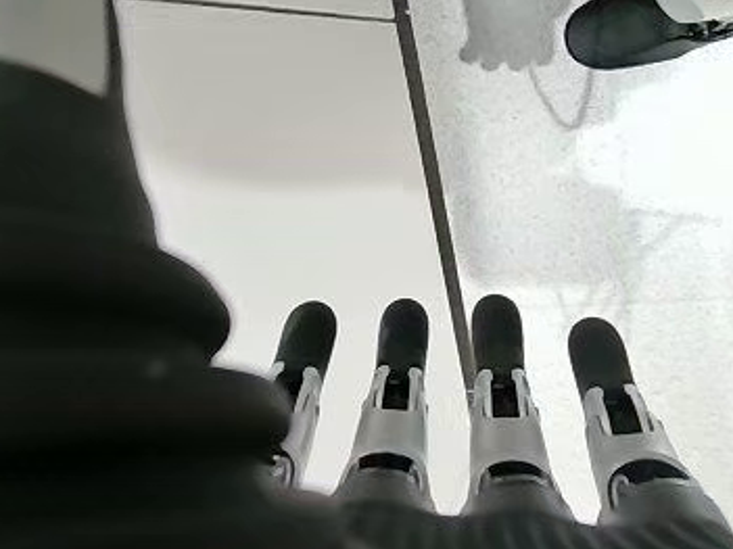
1. closer to camera: the spot at pixel (404, 90) or the spot at pixel (195, 193)?
The spot at pixel (195, 193)
2. closer to camera: the spot at pixel (665, 57) or the spot at pixel (447, 191)?
The spot at pixel (665, 57)
3. closer to camera: the spot at pixel (264, 243) or the spot at pixel (589, 7)?
The spot at pixel (264, 243)
4. From the spot at pixel (264, 243), how far is the spot at pixel (665, 57)?
15.0 in
5. What depth does the camera see the spot at pixel (360, 297) at?
17.9 in
